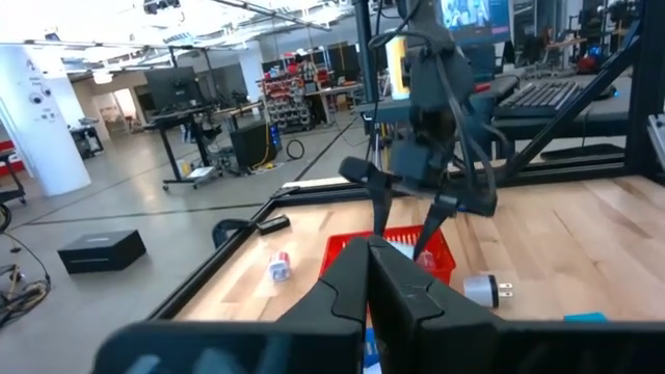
The spot at pixel <316, 268> lies at roughly 513 millimeters from the camera.
Going straight from the spot at pixel <452, 91> to the spot at pixel <235, 32> covers 5434 millimeters.
In this photo, of the spot at pixel <122, 104> and the spot at pixel <288, 283>, the one closer to the camera is the spot at pixel <288, 283>.
The spot at pixel <452, 91> is at a depth of 333 millimeters.
The camera is separated from the spot at pixel <619, 110> by 796 millimeters.
